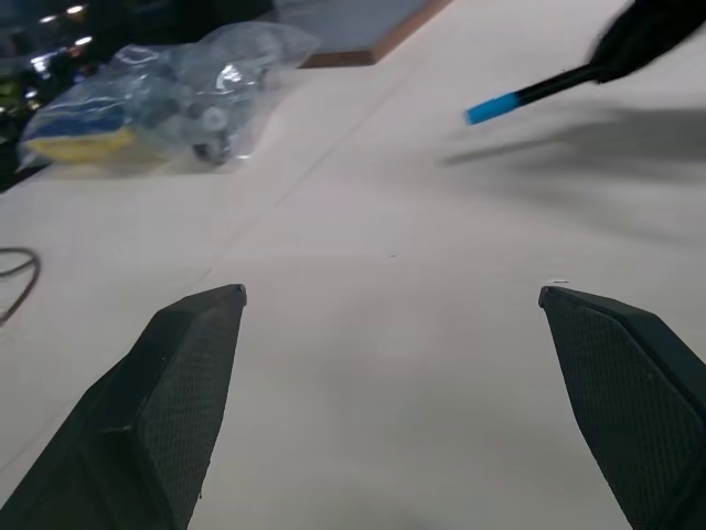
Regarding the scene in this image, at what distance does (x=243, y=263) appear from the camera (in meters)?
0.282

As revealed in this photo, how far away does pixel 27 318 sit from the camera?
30.7 centimetres

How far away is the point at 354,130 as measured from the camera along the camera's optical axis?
1.272ft

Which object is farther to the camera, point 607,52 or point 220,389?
point 607,52

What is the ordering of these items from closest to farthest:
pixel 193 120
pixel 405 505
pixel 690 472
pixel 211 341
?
1. pixel 690 472
2. pixel 211 341
3. pixel 405 505
4. pixel 193 120

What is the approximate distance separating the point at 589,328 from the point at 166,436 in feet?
0.247

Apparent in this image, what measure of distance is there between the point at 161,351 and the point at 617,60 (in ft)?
1.010

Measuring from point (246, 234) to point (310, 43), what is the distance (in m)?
0.275

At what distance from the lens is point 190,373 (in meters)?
0.070

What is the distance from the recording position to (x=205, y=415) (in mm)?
76

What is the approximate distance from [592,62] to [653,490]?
28.7 cm

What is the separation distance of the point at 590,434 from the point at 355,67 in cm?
51.6

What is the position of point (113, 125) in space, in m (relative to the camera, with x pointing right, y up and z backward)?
(-0.241, 0.143, -0.435)

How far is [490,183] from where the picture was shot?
27.3 cm

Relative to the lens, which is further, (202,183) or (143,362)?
(202,183)

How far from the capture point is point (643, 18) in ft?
0.805

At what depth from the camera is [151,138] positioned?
0.416 metres

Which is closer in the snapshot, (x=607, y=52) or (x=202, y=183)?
(x=607, y=52)

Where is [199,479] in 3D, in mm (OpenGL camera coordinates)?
(-26, -36, -73)

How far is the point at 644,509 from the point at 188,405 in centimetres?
7.2

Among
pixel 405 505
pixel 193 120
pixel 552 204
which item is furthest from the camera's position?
pixel 193 120

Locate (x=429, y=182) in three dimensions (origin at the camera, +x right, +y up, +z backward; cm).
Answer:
(5.2, 5.7, -29.3)

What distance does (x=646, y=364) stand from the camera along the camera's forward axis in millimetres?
66
